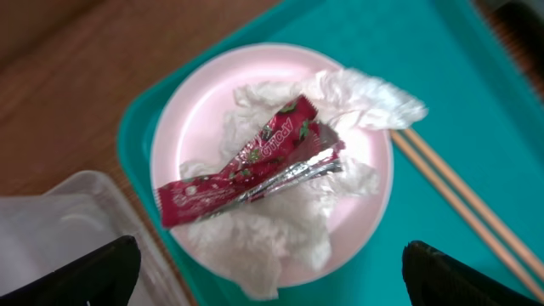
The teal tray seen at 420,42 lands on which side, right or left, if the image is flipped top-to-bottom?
Right
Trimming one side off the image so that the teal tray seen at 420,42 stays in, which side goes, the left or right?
Left
